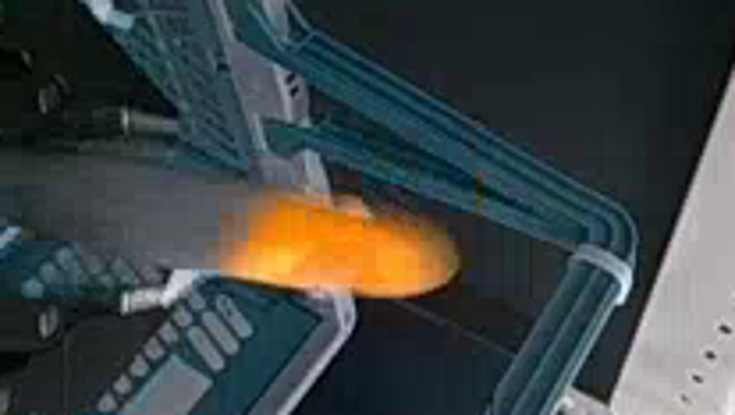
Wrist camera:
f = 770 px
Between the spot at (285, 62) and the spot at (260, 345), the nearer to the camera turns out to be the spot at (285, 62).
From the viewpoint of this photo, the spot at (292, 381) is 0.33 m away.
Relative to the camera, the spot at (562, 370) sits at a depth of 0.17 m.
